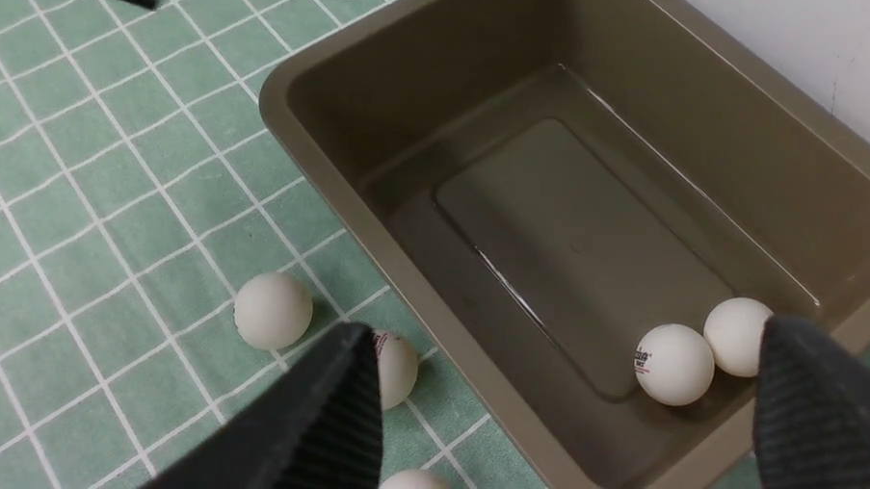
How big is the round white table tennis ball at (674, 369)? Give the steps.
Real size ≈ 3.9 cm
Edge pixels: (674, 324), (674, 405)
Size in pixels = 405 − 324 = 81 px
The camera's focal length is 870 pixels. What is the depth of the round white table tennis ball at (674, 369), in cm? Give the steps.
Distance from the camera = focal length × real size / size in pixels = 870 × 3.9 / 81 = 41.9 cm
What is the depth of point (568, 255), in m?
0.506
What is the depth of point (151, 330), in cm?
47.3
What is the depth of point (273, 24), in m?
0.611
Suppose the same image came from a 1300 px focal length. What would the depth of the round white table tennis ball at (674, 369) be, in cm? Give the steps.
Distance from the camera = focal length × real size / size in pixels = 1300 × 3.9 / 81 = 62.6 cm
